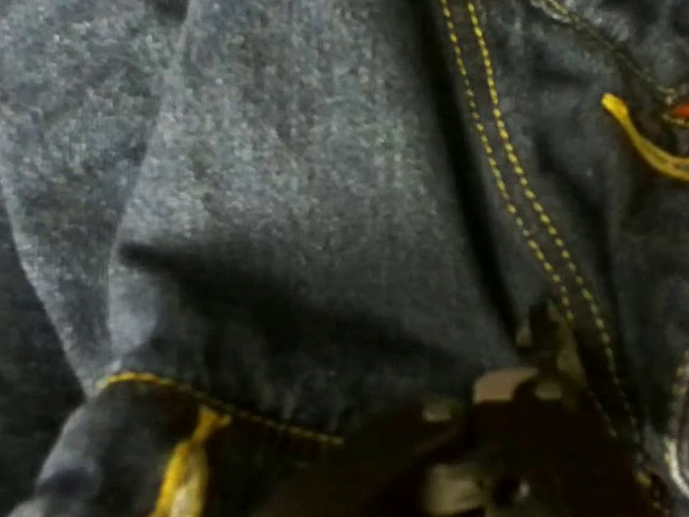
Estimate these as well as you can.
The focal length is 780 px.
Question: Pixel [81, 14] and pixel [202, 456]: which one is nearer to the camera?
Answer: pixel [202, 456]

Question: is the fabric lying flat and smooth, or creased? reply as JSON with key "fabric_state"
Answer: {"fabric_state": "creased"}

Question: How far apart, point to point, are pixel [673, 506] and the spot located at [293, 138]? Report lengths in centimeters.
Answer: 9.6

Question: Camera-wise, the spot located at [293, 138] or pixel [673, 506], which is closer?
Answer: pixel [673, 506]

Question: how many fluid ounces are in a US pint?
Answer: There are 16 US fluid ounces in a US pint.

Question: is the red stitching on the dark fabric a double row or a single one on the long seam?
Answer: The stitching on the long seam is yellow, not red, and it runs as a double row.

Question: Could you estimate how much farther pixel [391, 238] is from the camera than pixel [374, 434]? Report lengths in centimeters.
Answer: 3.1

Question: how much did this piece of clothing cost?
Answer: Can't tell from a photo.

